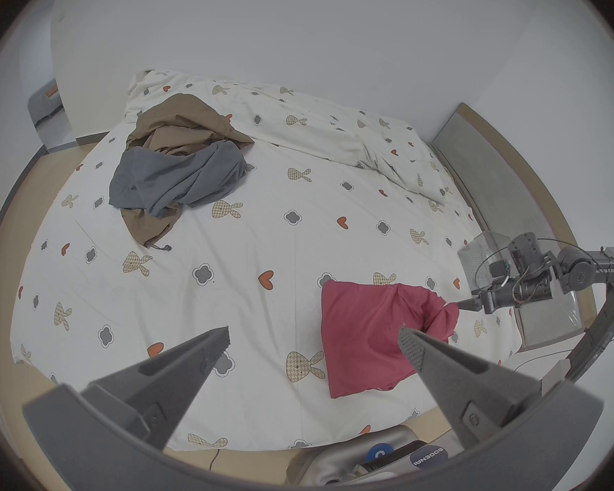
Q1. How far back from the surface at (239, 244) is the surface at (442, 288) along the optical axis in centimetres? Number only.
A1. 8.2

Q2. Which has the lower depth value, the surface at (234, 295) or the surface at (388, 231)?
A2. surface at (234, 295)

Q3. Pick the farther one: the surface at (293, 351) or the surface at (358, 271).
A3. surface at (358, 271)

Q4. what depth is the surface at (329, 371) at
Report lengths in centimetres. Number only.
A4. 30.5

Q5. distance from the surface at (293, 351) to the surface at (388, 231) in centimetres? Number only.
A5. 44.0

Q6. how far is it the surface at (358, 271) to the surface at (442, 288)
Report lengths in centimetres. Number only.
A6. 31.9

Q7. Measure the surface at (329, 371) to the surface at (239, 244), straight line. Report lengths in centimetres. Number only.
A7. 33.3

